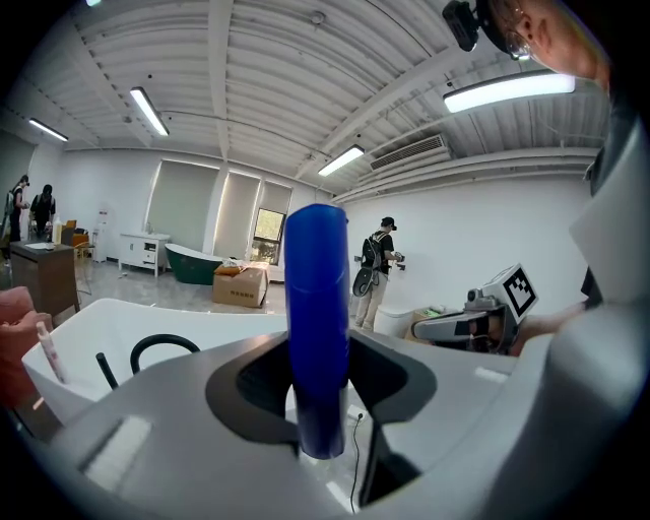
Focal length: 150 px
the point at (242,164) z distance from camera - 320.5 centimetres.
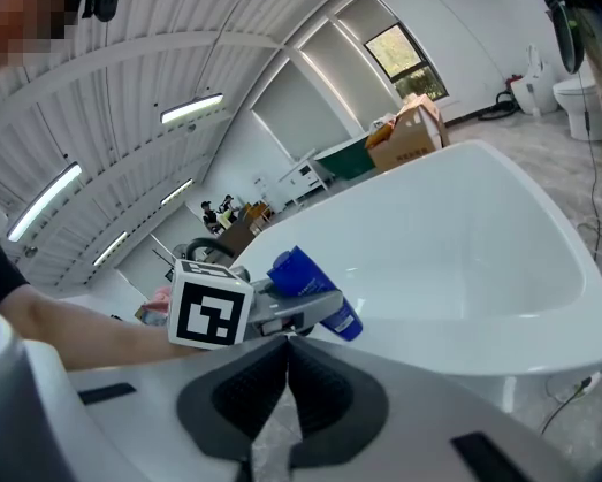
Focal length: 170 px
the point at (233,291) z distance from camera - 13.5 centimetres.
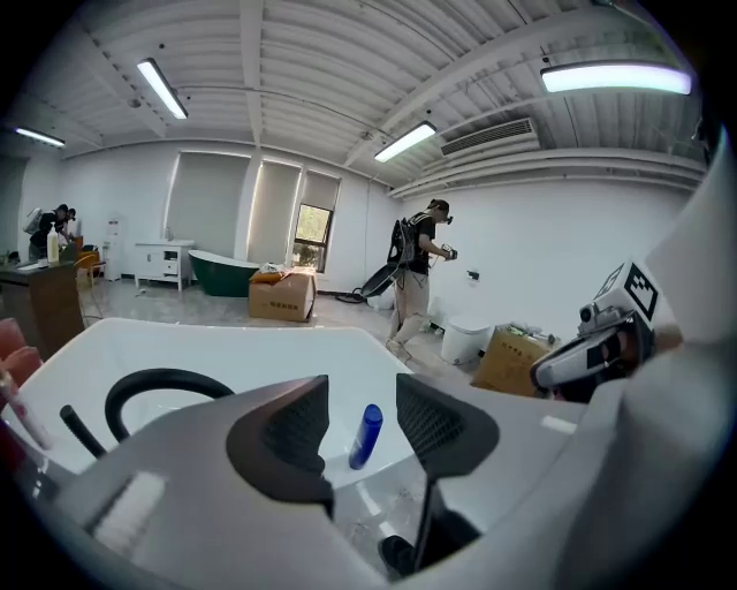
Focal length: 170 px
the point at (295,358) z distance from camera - 77.3 centimetres.
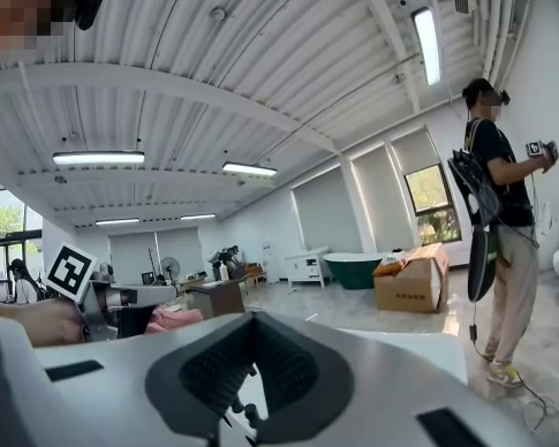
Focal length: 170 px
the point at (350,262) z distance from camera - 304.5 centimetres.
